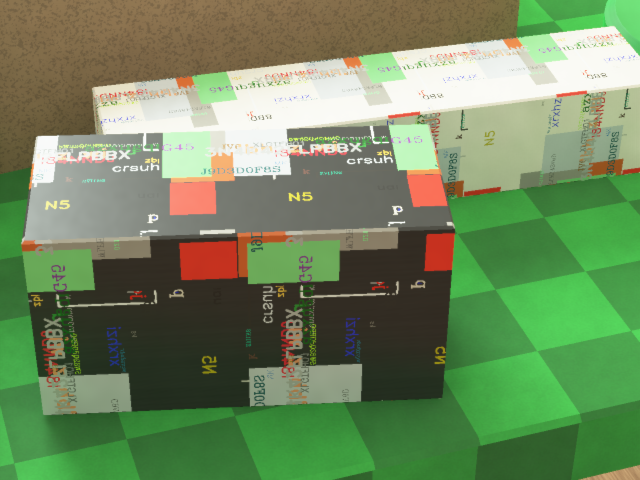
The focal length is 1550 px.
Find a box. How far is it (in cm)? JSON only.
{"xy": [238, 268], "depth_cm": 46.1}
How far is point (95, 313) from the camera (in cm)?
46.7
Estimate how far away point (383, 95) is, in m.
0.572
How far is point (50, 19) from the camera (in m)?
0.573
